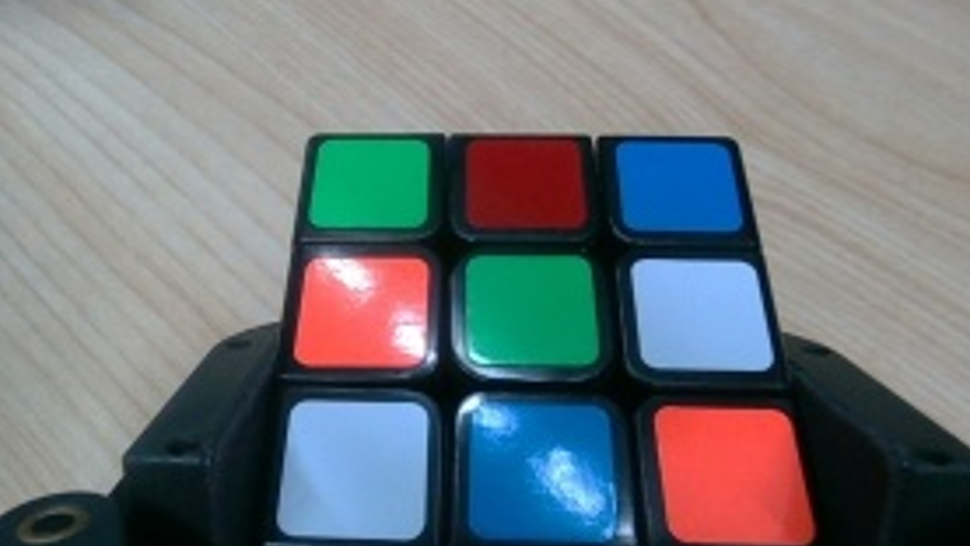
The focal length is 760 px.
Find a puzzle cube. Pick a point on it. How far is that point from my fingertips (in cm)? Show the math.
Where the fingertips would meet: pixel (499, 404), depth ≈ 11.2 cm
Puzzle cube: pixel (541, 491), depth ≈ 6.6 cm
Forward = object depth - fingertip depth = 6.6 - 11.2 = -4.6 cm
Right of the fingertips ≈ 0.0 cm
Down from the fingertips ≈ 0.4 cm
Distance = √(forward² + right² + down²) = √((-4.6)² + 0.0² + 0.4²) = 4.6 cm
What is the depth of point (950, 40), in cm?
18.5
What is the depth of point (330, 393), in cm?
7.2
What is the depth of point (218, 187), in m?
0.17
